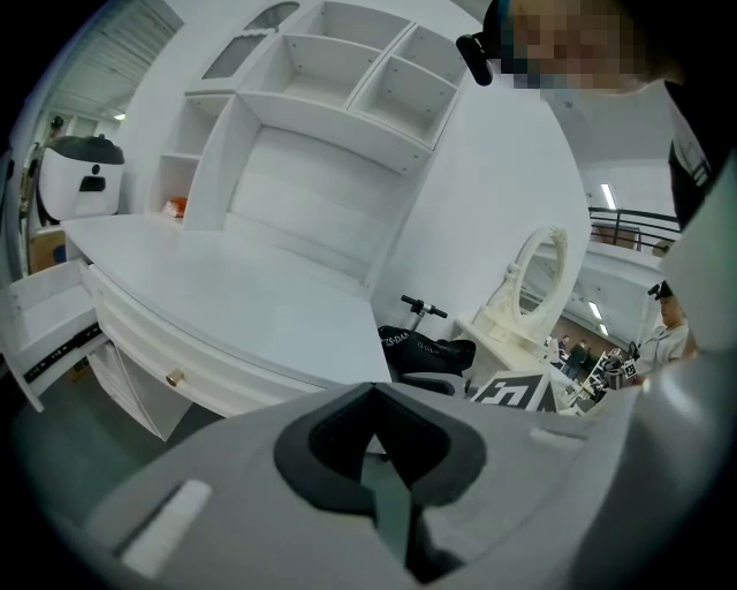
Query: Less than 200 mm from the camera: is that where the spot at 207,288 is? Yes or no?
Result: No.
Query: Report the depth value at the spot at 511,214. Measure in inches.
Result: 28.8 in.
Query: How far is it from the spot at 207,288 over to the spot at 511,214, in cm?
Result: 122.9 cm.
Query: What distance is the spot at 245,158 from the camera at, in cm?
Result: 52.3 cm.
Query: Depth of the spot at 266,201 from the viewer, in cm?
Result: 61.1 cm.
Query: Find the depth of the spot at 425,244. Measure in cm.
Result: 74.9 cm.
